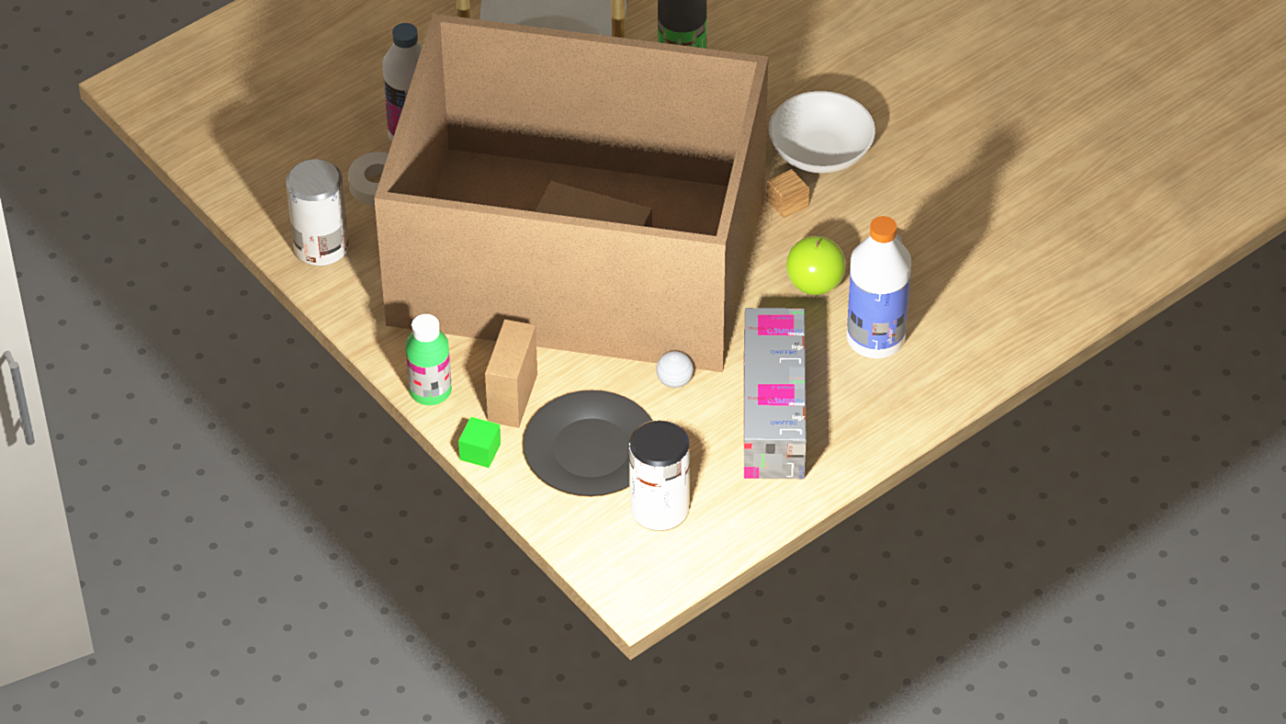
Between the bowl at (821, 131) and the can at (317, 212), what's the distance in m?
0.64
What is the distance between the camera and the bowl at (821, 131) in m?
4.44
How much distance separates the camera from the bottle at (428, 362) in m?
4.11
Which one is more in the foreground, the can at (317, 212) or the spot at pixel (977, 515)?
can at (317, 212)
Tell me how much more distant the spot at pixel (75, 219) is than the spot at pixel (752, 396). [m]
1.18
